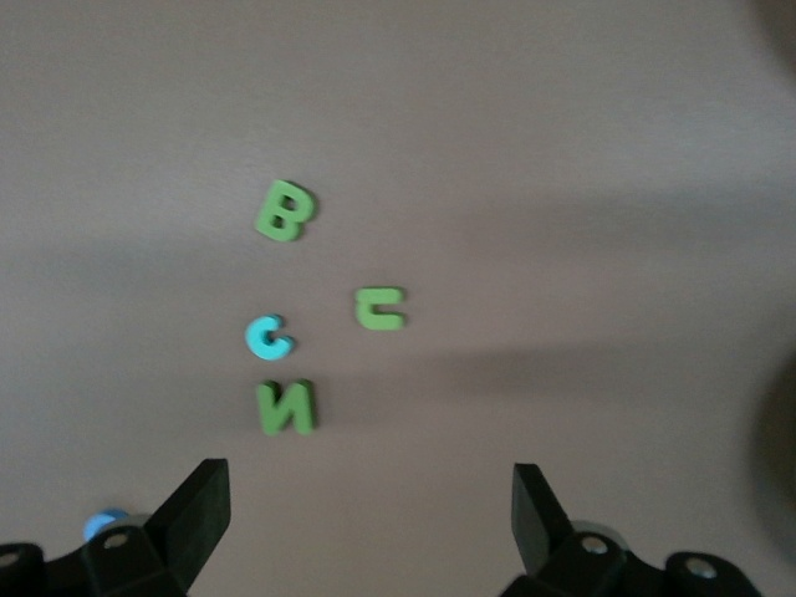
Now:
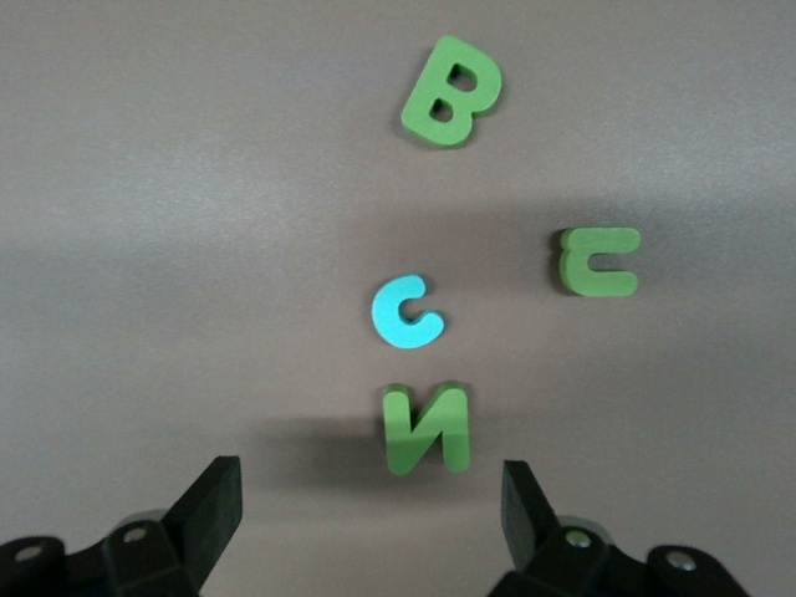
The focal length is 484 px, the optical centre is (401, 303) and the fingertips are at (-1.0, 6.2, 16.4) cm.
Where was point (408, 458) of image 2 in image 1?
[274, 425]
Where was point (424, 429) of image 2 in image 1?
[283, 408]
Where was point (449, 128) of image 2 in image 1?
[283, 232]
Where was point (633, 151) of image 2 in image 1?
[392, 243]
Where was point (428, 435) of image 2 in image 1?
[286, 412]
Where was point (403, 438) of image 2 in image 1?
[270, 413]
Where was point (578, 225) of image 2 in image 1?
[365, 286]
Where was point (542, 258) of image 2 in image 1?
[348, 305]
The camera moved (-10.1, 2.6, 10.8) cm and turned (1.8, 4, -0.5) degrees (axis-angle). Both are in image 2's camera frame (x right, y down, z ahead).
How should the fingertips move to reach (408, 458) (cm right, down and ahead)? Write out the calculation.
In image 1: (274, 425)
Lens distortion: small
Without the rotation = (274, 425) rotated by (-1.8, -4, 0.5) degrees = (235, 443)
Disparity in x = 235 - 408 = -173 px
Pixels from centre = 235 - 401 = -166 px
Depth = (focal length × move right - pixels from centre × move ahead) / disparity = (484 × (-10.1) - (-166) × 10.8) / (-173) = (-4888.4 - (-1792.8)) / (-173) = -3095.6 / (-173) = 17.9 cm
Right of the camera = (x - centre x) × depth / focal length = (408 - 401) × 17.9 / 484 = 0.3 cm
Down from the camera = (y - centre y) × depth / focal length = (458 - 303) × 17.9 / 484 = 5.7 cm
Offset = (right, down, depth) - fingertips = (0.3, 5.7, 17.9) - (-1.0, 6.2, 16.4) = (1.3, -0.5, 1.5) cm
Between the fingers? no
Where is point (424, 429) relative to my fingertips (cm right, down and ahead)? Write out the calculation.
In image 1: (283, 408)
Lens distortion: small
Without the rotation = (283, 408) rotated by (-1.8, -4, 0.5) degrees = (244, 425)
Disparity in x = 244 - 424 = -180 px
Pixels from centre = 244 - 401 = -157 px
Depth = (focal length × move right - pixels from centre × move ahead) / disparity = (484 × (-10.1) - (-157) × 10.8) / (-180) = (-4888.4 - (-1695.6)) / (-180) = -3192.8 / (-180) = 17.7 cm
Right of the camera = (x - centre x) × depth / focal length = (424 - 401) × 17.7 / 484 = 0.8 cm
Down from the camera = (y - centre y) × depth / focal length = (429 - 303) × 17.7 / 484 = 4.6 cm
Offset = (right, down, depth) - fingertips = (0.8, 4.6, 17.7) - (-1.0, 6.2, 16.4) = (1.8, -1.6, 1.3) cm
Between the fingers? maybe
